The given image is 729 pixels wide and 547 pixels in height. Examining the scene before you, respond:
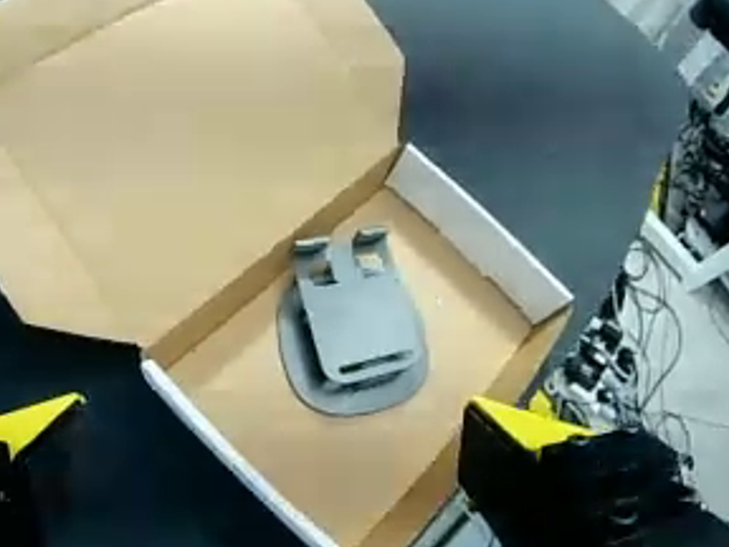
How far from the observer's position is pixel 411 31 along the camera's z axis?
421mm

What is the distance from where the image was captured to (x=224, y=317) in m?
0.271

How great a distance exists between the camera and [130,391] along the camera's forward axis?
248 millimetres

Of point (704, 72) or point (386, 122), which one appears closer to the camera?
point (386, 122)

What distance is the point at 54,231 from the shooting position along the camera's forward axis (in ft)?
0.677

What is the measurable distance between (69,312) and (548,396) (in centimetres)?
116.2

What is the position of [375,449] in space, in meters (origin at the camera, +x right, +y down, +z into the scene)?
(0.008, 0.093, 0.273)

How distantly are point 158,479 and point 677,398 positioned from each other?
5.032 ft

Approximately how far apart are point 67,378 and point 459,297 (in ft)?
0.747

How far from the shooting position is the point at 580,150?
425mm

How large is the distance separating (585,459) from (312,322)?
0.666ft

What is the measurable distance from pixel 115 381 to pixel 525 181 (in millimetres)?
309

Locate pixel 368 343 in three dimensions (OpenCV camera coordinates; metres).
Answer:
(0.002, 0.036, 0.276)

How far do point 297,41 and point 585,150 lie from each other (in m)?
0.272

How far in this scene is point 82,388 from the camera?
9.42 inches

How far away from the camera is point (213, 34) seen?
0.264 meters

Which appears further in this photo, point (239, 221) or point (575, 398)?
point (575, 398)

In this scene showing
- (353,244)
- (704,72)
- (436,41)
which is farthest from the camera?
(704,72)

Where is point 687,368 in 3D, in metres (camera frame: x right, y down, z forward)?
(0.992, 0.309, 1.404)

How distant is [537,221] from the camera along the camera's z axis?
37.5cm

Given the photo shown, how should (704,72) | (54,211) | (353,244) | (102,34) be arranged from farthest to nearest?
1. (704,72)
2. (353,244)
3. (102,34)
4. (54,211)

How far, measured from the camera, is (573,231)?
0.382m

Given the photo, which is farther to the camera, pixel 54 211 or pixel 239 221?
pixel 239 221
